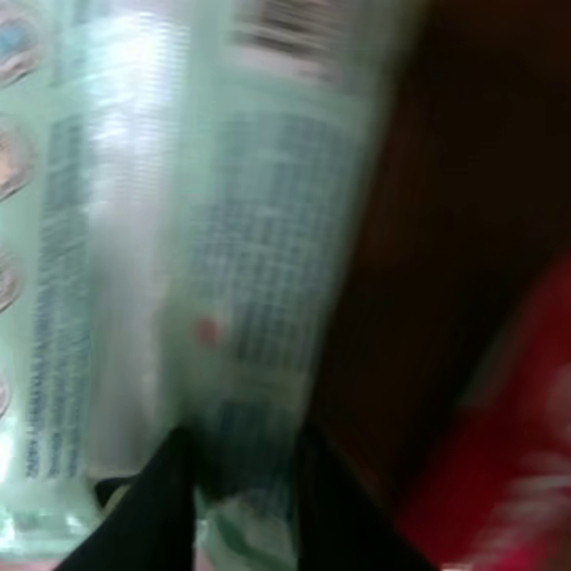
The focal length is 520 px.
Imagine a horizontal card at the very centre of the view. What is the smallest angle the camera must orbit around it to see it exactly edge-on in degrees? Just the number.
83

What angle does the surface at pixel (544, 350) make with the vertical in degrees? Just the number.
74

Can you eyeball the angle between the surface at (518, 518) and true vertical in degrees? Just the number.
83

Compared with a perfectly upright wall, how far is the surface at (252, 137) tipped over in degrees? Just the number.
89

